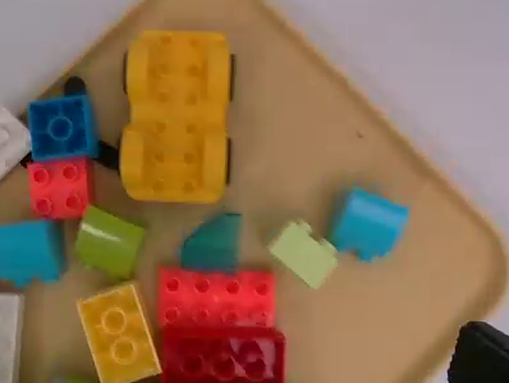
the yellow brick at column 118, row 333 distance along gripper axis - 12.8 cm
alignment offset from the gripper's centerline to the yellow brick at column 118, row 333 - 5.2 cm left, 12.0 cm down
